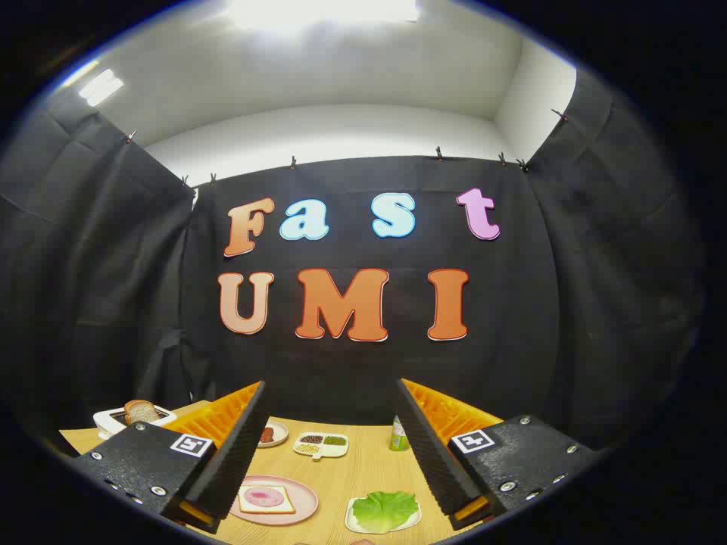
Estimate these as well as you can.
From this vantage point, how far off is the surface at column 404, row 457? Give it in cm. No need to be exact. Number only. 48
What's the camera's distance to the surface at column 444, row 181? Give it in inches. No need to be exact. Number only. 47
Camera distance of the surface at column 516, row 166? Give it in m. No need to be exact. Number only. 1.20
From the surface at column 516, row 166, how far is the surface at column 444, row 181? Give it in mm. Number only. 580
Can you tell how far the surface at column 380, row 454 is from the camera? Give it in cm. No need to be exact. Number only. 51
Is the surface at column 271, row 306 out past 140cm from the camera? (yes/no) no
